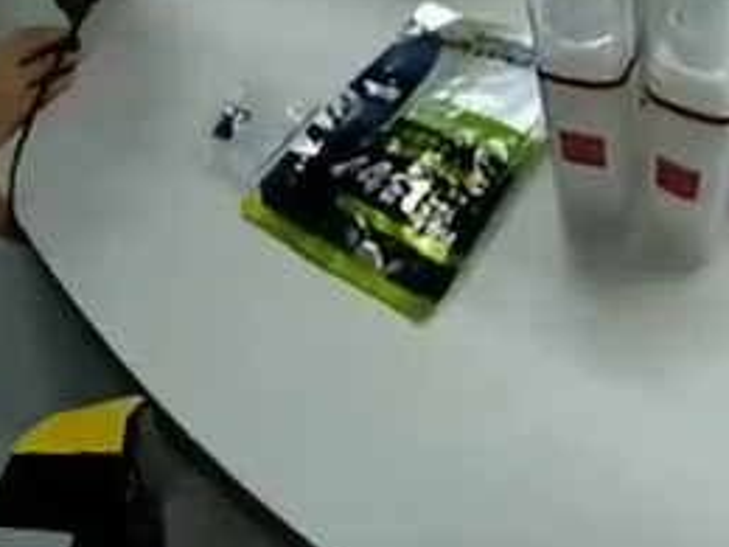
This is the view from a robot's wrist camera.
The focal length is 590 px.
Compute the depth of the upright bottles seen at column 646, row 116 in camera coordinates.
14.9cm.

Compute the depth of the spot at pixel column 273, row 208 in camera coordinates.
28.2cm.

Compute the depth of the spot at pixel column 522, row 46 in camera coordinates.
27.8cm.

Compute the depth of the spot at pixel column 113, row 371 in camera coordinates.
27.8cm.

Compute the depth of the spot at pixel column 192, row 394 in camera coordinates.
25.1cm.

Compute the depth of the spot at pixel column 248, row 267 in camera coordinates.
27.3cm.

